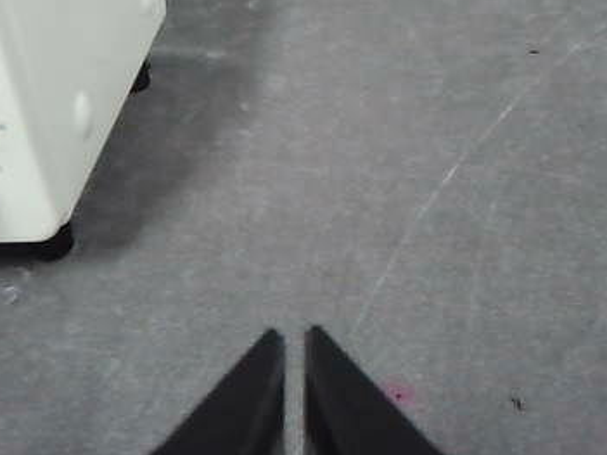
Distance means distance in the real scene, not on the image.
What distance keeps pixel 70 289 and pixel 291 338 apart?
0.093 metres

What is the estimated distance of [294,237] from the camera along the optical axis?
32.6 cm

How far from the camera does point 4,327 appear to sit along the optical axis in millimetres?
294

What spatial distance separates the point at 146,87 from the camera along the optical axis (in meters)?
0.436

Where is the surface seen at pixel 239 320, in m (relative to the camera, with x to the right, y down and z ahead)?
(-0.024, 0.034, 0.291)

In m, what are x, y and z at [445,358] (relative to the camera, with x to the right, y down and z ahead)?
(0.048, 0.045, 0.272)

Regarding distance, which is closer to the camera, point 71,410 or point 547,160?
point 71,410

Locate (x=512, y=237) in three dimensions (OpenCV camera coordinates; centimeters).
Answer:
(8.5, 0.4, 31.9)

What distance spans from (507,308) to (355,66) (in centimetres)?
20.2

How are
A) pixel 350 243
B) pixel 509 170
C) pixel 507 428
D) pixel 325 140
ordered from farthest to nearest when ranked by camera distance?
pixel 325 140, pixel 509 170, pixel 350 243, pixel 507 428

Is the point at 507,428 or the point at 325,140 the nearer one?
the point at 507,428

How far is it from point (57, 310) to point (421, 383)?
0.456 feet

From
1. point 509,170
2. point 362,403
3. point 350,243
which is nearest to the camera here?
point 362,403

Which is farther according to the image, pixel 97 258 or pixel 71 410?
pixel 97 258

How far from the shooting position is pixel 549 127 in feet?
1.250

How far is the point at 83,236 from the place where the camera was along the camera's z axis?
335mm

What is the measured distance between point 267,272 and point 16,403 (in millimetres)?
101

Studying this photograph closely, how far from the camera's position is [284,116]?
0.403 metres

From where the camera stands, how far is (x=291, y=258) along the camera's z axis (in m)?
0.316

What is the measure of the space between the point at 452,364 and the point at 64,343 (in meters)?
0.138

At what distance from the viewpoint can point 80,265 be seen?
32.0 centimetres

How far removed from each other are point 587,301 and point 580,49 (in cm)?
20.7

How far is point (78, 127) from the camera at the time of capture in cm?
30.4
